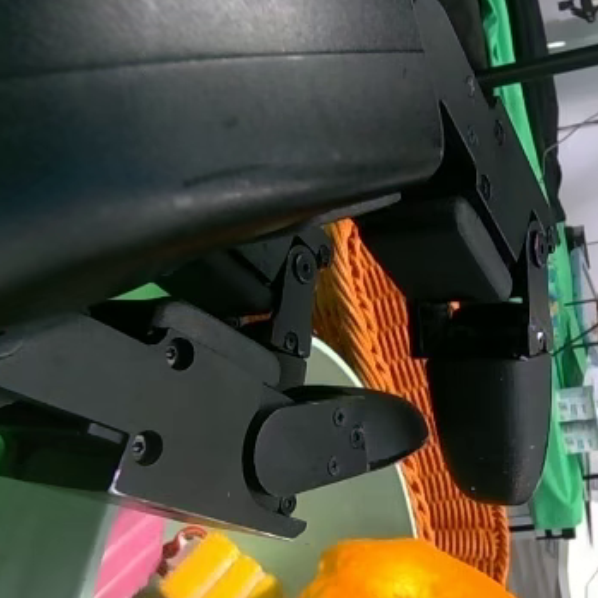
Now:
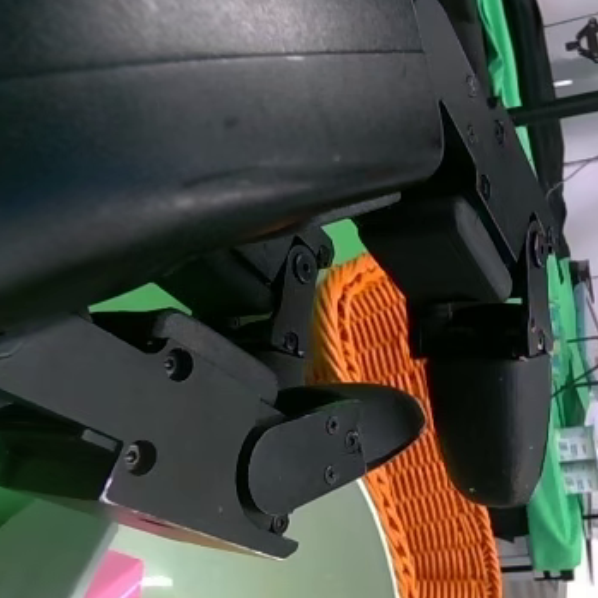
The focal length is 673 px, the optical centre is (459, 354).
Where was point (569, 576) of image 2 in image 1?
[571, 534]
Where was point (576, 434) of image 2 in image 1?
[575, 394]
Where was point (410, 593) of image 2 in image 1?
[424, 528]
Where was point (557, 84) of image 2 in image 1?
[550, 45]
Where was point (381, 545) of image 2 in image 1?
[396, 476]
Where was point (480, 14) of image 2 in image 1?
out of view
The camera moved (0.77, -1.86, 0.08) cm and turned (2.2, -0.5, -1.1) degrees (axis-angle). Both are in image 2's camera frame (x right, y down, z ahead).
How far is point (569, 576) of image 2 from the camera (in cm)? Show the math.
Match in image 1: (571, 534)
Lens distortion: small
Corrected for the turn = (571, 534) rotated by (-2.2, 0.5, 1.1) degrees = (575, 564)
Disparity in y = 564 - 576 = -12 px
Pixels from centre = 564 - 354 = 210 px
Depth = (focal length × move down - pixels from centre × move ahead) / disparity = (673 × (-1.86) - 210 × 0.08) / (-12) = (-1251.78 - 16.8) / (-12) = -1268.58 / (-12) = 105.7 cm
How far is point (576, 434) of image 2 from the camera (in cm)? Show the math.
Match in image 1: (575, 394)
Lens distortion: small
Corrected for the turn = (575, 394) rotated by (-2.2, 0.5, 1.1) degrees = (580, 422)
Disparity in y = 422 - 434 = -12 px
Pixels from centre = 422 - 354 = 68 px
Depth = (focal length × move down - pixels from centre × move ahead) / disparity = (673 × (-1.86) - 68 × 0.08) / (-12) = (-1251.78 - 5.44) / (-12) = -1257.22 / (-12) = 104.8 cm
